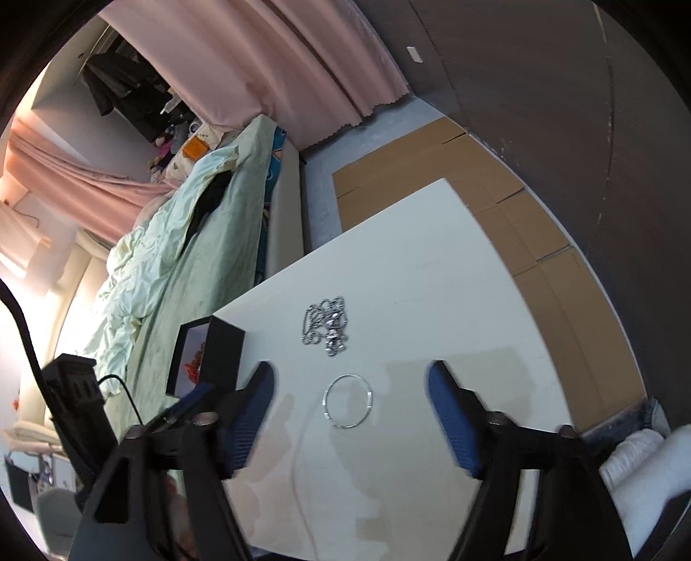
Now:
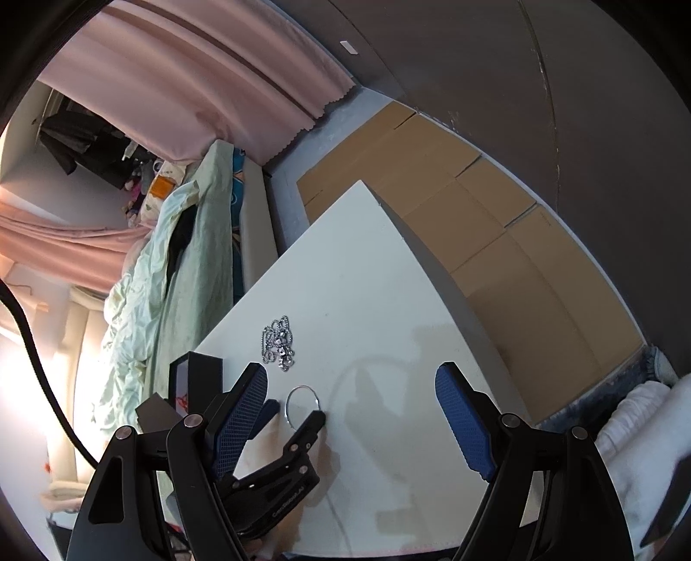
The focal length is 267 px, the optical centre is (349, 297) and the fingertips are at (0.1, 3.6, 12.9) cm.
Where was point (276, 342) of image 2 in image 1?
[327, 323]
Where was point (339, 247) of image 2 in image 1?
[416, 240]
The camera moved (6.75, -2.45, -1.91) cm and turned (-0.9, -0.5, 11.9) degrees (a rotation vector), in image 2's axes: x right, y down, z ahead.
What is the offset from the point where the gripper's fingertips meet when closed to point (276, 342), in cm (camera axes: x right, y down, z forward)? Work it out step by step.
In image 1: (327, 323)
Lens distortion: small
With the camera's turn undone = (327, 323) rotated by (0.9, 0.5, -11.9) degrees = (335, 323)
Parallax in x = 335 - 276 = 59 px
Pixels from centre = 335 - 349 = -14 px
Depth = (focal length · move right - pixels from centre · move ahead) / parallax = (267 · 6.75 - (-14) · (-1.91)) / 59 = (1802.25 - 26.74) / 59 = 1775.51 / 59 = 30.1 cm
Right of the camera ≈ -8.5 cm
Down from the camera ≈ 5.3 cm
From the fingertips = (right, down, depth) - fingertips = (-8.5, 5.3, 30.1) - (0.1, 3.6, 12.9) = (-8.6, 1.7, 17.2) cm
If I closed now, would that point be between the fingertips? no
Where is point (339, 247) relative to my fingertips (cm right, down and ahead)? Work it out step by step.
In image 1: (416, 240)
Lens distortion: small
With the camera's turn undone = (416, 240) rotated by (0.9, 0.5, -11.9) degrees = (405, 223)
Parallax in x = 405 - 339 = 66 px
Pixels from centre = 405 - 349 = 56 px
Depth = (focal length · move right - pixels from centre · move ahead) / parallax = (267 · 6.75 - 56 · (-1.91)) / 66 = (1802.25 - (-106.96)) / 66 = 1909.21 / 66 = 28.9 cm
Right of the camera = (x - centre x) · depth / focal length = (339 - 349) · 28.9 / 267 = -1.1 cm
Down from the camera = (y - centre y) · depth / focal length = (247 - 297) · 28.9 / 267 = -5.4 cm
From the fingertips = (right, down, depth) - fingertips = (-1.1, -5.4, 28.9) - (0.1, 3.6, 12.9) = (-1.2, -9.0, 16.0) cm
If I closed now, would that point be between the fingertips? no
